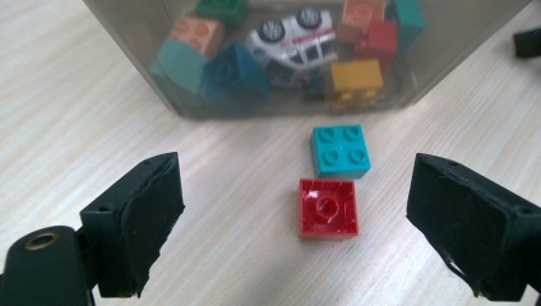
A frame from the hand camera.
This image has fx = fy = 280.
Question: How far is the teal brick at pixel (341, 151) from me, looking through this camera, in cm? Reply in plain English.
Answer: From where the picture was taken, the teal brick at pixel (341, 151) is about 17.5cm away.

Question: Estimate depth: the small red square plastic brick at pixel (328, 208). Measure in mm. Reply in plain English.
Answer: The range from the camera to the small red square plastic brick at pixel (328, 208) is 161mm.

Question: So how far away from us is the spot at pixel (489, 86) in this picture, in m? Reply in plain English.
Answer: The distance between the lens and the spot at pixel (489, 86) is 0.221m.

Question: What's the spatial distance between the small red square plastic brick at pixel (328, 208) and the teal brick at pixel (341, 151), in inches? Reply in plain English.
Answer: The small red square plastic brick at pixel (328, 208) and the teal brick at pixel (341, 151) sit about 1.5in from each other.

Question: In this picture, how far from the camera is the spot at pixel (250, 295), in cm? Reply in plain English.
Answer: From the lens, the spot at pixel (250, 295) is about 15.7cm away.

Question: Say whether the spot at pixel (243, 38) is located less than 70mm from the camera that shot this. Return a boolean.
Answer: False

